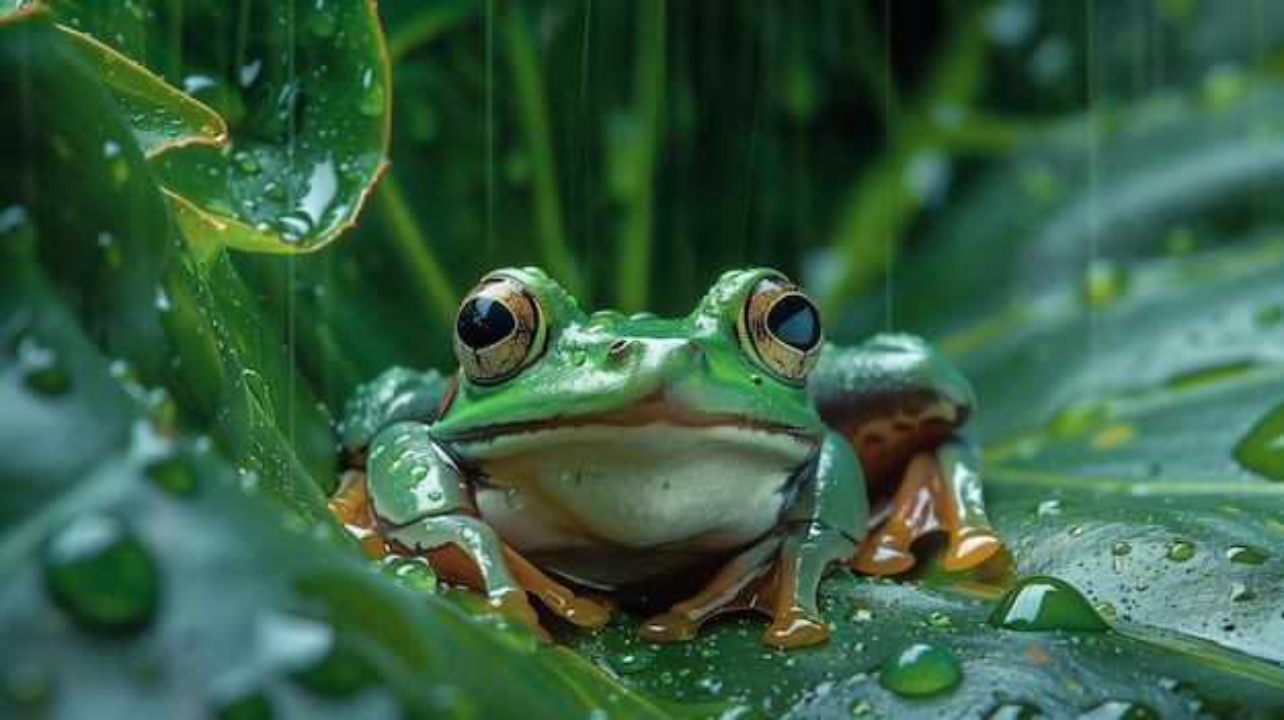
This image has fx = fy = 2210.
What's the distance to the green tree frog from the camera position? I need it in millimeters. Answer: 139
